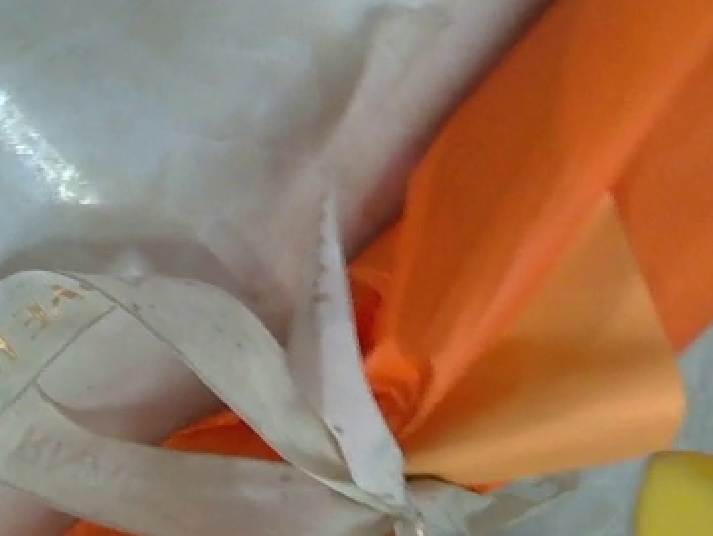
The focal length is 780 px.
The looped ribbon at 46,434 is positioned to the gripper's left.
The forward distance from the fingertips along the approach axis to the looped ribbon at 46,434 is 3.5 in.
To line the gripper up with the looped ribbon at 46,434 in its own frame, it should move 2.2 in left and 2.9 in down.
